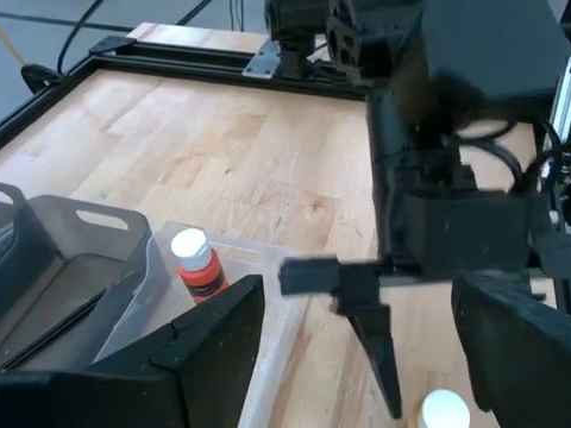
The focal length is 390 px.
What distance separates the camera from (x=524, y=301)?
0.079 m

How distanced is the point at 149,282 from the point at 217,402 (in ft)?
1.084

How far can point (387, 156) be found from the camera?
23.1 cm

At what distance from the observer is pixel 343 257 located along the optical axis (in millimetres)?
402

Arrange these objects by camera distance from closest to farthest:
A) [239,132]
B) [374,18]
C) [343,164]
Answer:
1. [374,18]
2. [343,164]
3. [239,132]

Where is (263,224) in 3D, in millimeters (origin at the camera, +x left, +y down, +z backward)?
(24, 11, -442)

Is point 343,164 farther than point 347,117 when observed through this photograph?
No

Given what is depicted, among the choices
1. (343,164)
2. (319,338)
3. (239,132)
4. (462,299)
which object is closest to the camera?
(462,299)

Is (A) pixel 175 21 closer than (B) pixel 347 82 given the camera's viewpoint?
No

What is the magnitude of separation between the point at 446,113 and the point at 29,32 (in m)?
3.720

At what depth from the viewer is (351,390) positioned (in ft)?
1.027

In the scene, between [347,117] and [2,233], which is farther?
[347,117]

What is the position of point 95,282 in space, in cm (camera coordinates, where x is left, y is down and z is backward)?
(19.4, 7.0, -41.2)

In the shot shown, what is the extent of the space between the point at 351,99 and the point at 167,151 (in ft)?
0.913

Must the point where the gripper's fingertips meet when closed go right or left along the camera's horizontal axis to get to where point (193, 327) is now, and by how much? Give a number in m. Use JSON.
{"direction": "left", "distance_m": 0.037}

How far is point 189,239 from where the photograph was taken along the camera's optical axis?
0.302 m

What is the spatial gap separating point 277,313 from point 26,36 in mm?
3526

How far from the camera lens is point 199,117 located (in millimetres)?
586

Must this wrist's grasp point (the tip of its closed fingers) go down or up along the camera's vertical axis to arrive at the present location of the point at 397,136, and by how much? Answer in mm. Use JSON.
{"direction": "up", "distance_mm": 67}

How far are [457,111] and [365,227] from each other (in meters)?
0.266

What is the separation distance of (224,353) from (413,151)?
18.0cm

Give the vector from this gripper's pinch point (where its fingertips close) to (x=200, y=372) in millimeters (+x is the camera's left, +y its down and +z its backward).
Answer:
(34, 7, 42)

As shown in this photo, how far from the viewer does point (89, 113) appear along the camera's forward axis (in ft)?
2.022

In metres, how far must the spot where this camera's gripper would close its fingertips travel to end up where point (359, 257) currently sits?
0.298

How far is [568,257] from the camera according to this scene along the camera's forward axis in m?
0.196

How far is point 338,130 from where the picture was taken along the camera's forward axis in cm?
53.8

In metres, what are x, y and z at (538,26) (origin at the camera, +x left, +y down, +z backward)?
(-0.106, -0.079, -0.152)
